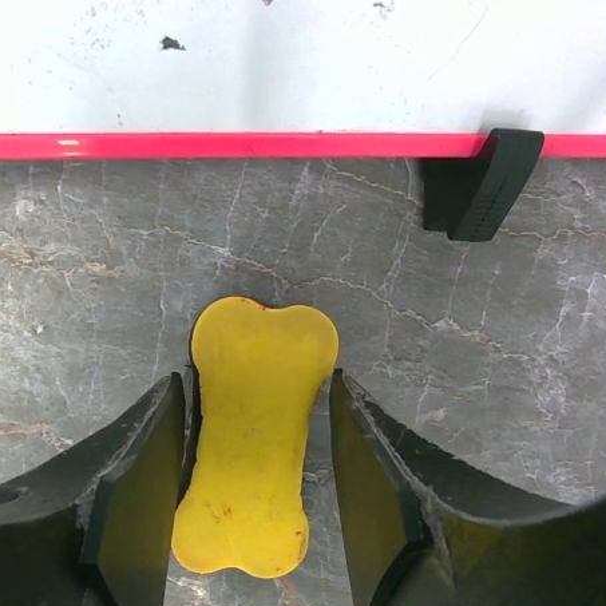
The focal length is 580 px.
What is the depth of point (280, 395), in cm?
14.7
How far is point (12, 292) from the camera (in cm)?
15.6
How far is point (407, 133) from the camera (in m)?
0.136
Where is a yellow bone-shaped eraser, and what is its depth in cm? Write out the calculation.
Location: (264, 351)
Edges: (242, 570), (267, 308)
Size in pixels = √((267 - 242)² + (570 - 308)²) = 263 px
Actual size ≈ 6.7 cm
Distance from the camera = focal length × actual size / size in pixels = 580 × 6.7 / 263 = 14.8 cm
